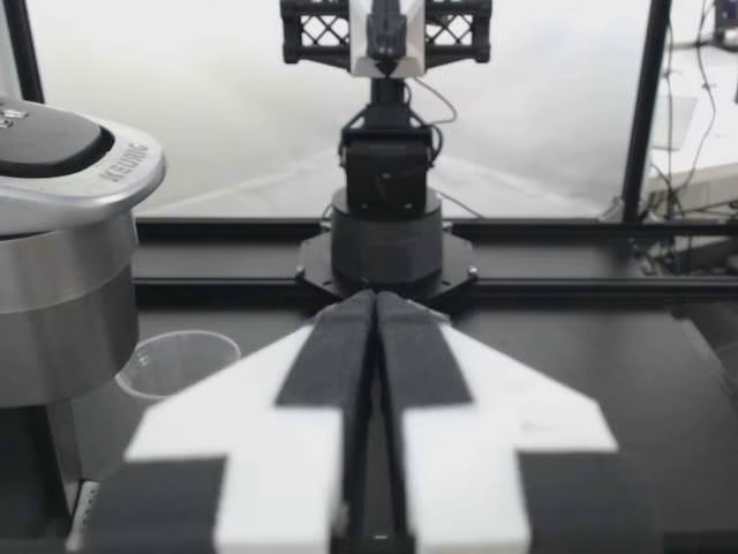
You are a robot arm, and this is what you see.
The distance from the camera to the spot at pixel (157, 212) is 997 mm.
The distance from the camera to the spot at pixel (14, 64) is 890 mm.
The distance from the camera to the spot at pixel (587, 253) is 876 mm.
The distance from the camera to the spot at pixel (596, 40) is 917 mm.
